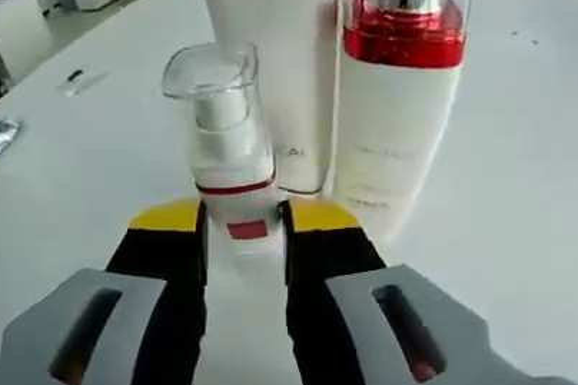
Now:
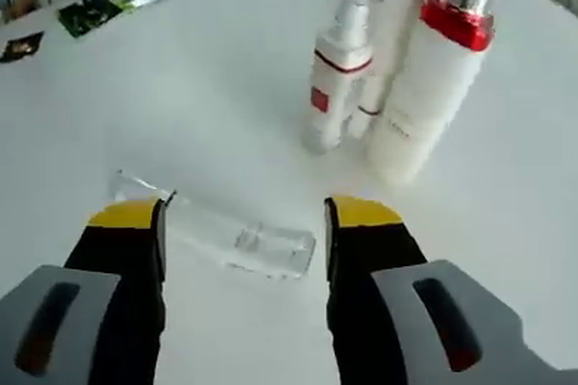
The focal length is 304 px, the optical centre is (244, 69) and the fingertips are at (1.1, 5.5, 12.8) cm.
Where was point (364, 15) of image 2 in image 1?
[240, 101]
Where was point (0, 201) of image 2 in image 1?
out of view
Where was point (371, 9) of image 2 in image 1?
[246, 90]
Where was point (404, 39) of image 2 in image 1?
[325, 88]
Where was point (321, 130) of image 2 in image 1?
[250, 253]
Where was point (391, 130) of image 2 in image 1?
[358, 212]
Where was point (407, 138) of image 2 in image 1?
[384, 206]
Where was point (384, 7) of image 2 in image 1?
[271, 67]
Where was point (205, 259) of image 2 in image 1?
out of view
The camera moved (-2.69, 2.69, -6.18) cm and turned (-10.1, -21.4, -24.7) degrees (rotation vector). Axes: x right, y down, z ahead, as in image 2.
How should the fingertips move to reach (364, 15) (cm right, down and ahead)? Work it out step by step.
In image 1: (240, 101)
Lens distortion: too large to triangulate
Depth ≈ 14.6 cm
Right of the camera ≈ 6.1 cm
Down from the camera ≈ -2.8 cm
Offset = (right, down, depth) - fingertips = (6.1, -2.8, 14.6) - (1.1, 5.5, 12.8) = (5.0, -8.3, 1.8) cm
Between the fingers? no
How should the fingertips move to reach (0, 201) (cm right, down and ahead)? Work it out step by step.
In image 1: out of view, so can't triangulate
Depth ≈ 16.4 cm
Right of the camera ≈ -19.3 cm
Down from the camera ≈ 10.5 cm
Offset = (right, down, depth) - fingertips = (-19.3, 10.5, 16.4) - (1.1, 5.5, 12.8) = (-20.4, 5.0, 3.6) cm
Between the fingers? no
